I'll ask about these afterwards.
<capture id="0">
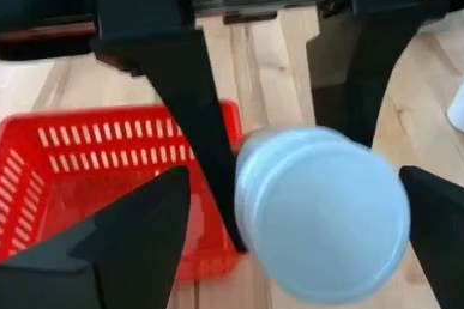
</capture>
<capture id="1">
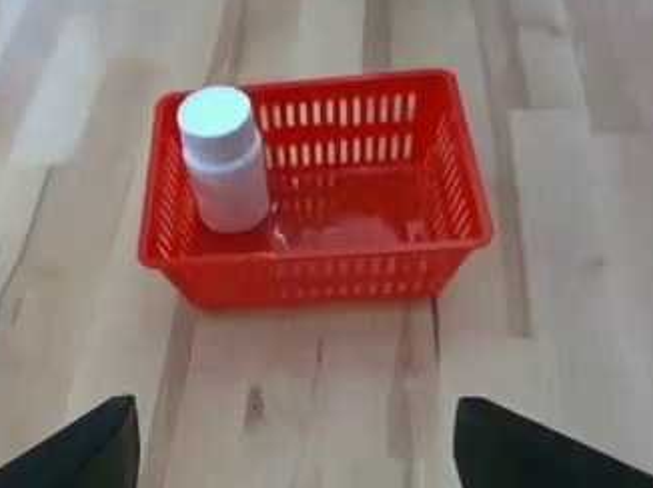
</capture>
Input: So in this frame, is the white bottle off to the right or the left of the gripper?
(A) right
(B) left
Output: B
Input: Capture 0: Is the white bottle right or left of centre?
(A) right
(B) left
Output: A
